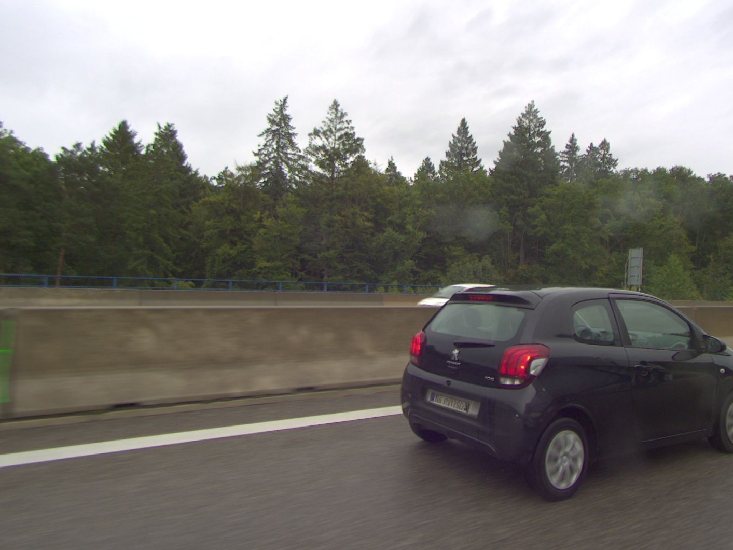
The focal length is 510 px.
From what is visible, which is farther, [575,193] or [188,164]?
[188,164]

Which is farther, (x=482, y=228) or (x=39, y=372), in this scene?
(x=482, y=228)

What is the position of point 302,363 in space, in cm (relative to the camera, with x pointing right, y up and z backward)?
(-33, -45, -267)

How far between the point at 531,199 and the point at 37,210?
6193 centimetres

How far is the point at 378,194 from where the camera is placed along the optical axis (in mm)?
63904

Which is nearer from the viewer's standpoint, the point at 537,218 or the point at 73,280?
the point at 73,280

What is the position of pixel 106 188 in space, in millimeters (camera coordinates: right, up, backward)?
(-20435, 6554, -40634)

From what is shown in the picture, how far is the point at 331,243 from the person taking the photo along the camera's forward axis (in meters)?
56.7

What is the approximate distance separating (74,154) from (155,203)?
7131 mm

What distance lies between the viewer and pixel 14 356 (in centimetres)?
500

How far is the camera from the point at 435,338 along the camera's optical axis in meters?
3.16

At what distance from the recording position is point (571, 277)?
223 ft

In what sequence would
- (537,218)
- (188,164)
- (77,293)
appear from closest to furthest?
(77,293) < (537,218) < (188,164)

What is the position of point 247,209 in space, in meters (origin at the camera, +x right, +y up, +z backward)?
(-13.63, 7.26, -59.00)

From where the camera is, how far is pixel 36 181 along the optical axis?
1677 inches

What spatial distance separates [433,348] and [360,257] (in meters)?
57.8

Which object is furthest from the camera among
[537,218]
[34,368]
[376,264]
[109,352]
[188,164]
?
[188,164]

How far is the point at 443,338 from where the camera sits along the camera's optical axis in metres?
3.12

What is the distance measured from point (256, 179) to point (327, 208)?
31.7 feet

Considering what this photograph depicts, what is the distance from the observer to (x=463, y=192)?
67092mm

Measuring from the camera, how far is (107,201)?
4171cm

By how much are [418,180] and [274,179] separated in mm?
20166

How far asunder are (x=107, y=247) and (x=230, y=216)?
14946mm
